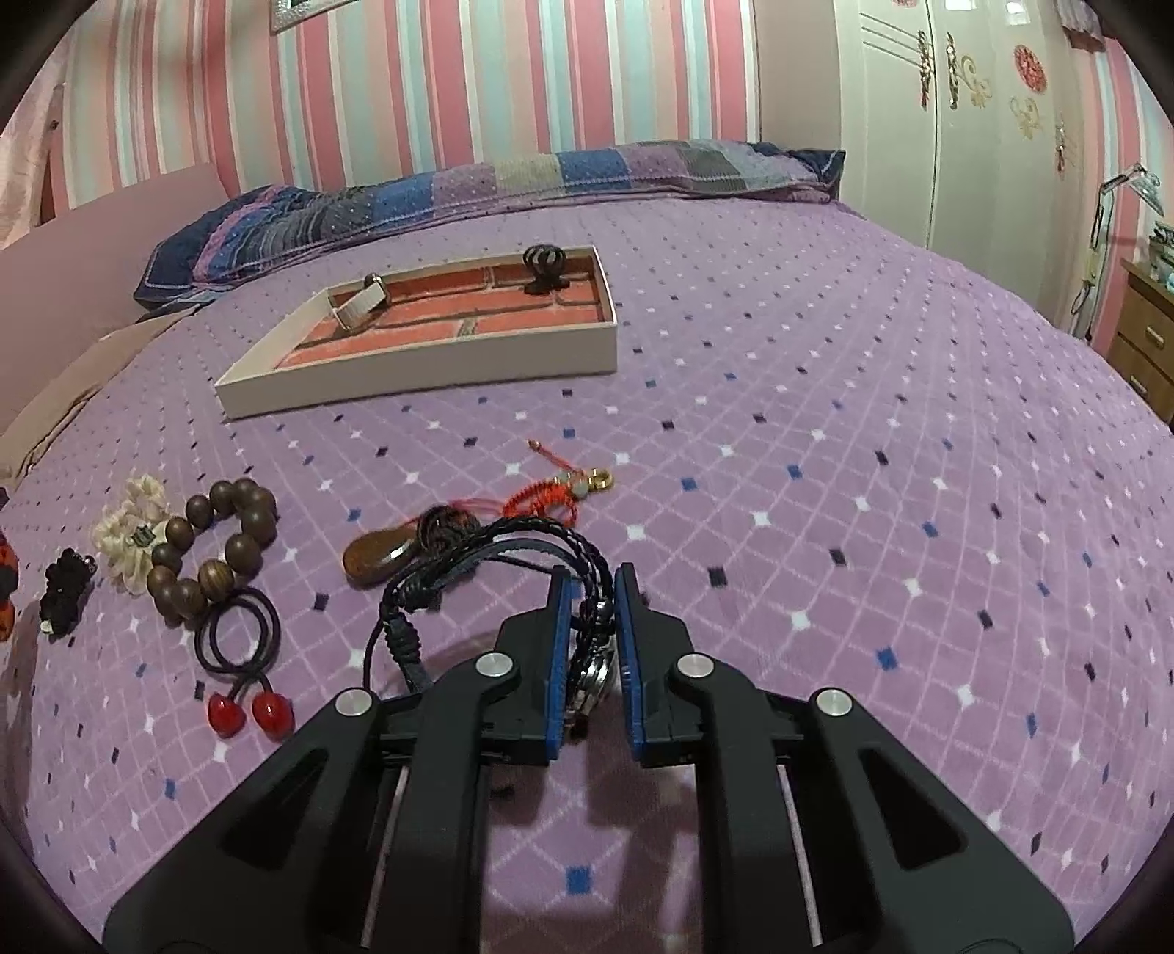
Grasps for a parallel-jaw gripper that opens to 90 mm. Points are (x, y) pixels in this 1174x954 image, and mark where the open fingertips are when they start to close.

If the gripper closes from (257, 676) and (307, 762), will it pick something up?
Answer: No

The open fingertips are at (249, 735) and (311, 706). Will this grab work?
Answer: Yes

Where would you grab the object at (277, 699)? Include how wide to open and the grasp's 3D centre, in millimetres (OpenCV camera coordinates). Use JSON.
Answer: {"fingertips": [[258, 757], [301, 676]], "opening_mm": 38, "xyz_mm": [-108, 88, 115]}

